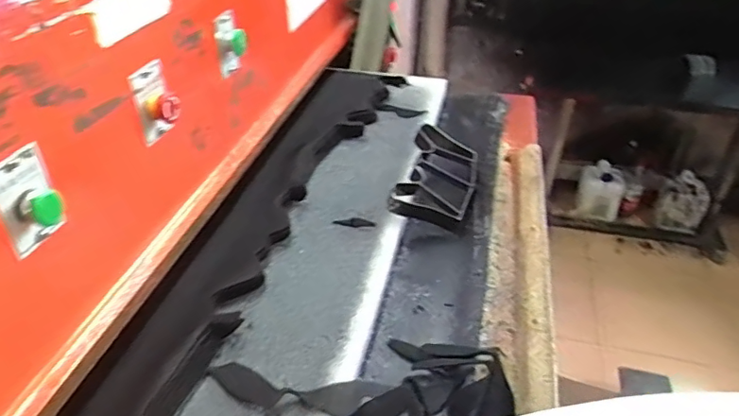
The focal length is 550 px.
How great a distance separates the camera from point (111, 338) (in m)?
0.605

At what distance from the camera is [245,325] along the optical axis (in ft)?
2.338

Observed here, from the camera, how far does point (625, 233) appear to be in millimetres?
2650

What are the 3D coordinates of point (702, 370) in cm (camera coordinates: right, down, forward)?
(117.9, 57.4, 195.0)

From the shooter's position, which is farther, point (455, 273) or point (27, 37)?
point (455, 273)

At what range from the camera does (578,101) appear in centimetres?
231.1

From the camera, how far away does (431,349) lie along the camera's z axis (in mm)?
713

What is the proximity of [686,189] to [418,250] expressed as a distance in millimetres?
2087

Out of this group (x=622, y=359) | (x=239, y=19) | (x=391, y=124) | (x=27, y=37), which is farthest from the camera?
(x=622, y=359)

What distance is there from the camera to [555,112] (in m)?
2.415

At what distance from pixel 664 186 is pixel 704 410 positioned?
2608 millimetres

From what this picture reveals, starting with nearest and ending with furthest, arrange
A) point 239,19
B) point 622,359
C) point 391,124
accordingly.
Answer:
1. point 239,19
2. point 391,124
3. point 622,359

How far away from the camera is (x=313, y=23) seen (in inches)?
46.62

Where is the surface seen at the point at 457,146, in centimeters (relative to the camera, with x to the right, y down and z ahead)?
(17.6, -12.3, 109.7)

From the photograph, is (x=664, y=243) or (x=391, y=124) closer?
(x=391, y=124)

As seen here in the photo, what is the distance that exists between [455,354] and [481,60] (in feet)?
6.610

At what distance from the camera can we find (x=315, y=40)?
1198mm

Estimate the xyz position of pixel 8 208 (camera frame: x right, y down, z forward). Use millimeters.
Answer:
(-314, 0, 478)

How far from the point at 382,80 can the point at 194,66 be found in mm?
630

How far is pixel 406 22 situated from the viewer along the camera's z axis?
225.9cm

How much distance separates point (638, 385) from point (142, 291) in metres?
1.480

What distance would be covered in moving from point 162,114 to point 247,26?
0.286 m

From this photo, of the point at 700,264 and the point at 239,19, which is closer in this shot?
the point at 239,19
